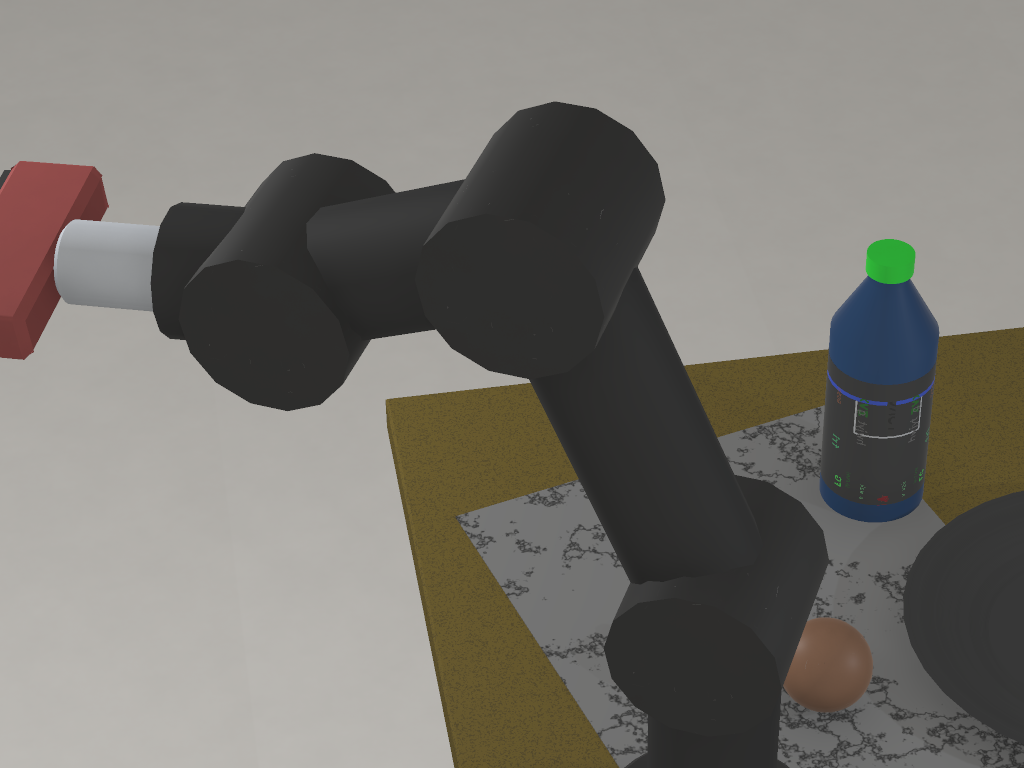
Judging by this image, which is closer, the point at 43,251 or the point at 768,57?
the point at 43,251

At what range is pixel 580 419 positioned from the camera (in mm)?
1319

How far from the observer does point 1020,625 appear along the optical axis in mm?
1672

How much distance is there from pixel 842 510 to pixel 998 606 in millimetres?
129

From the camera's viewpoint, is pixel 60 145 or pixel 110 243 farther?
pixel 60 145

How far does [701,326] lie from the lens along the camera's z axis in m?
3.470

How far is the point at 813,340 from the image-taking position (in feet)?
11.293

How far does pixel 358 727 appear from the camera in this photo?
291.1cm

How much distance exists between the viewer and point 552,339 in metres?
1.274

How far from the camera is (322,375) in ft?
4.512

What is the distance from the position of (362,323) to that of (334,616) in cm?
172.6

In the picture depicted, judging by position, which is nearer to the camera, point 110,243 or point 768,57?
point 110,243

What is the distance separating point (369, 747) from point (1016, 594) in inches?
51.50

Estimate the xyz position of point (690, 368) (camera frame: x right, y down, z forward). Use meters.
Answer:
(0.126, -0.011, 1.891)

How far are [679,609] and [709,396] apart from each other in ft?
1.727

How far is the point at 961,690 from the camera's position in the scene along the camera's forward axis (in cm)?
160.9

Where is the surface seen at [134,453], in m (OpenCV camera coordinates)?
(-0.462, 0.085, 3.286)
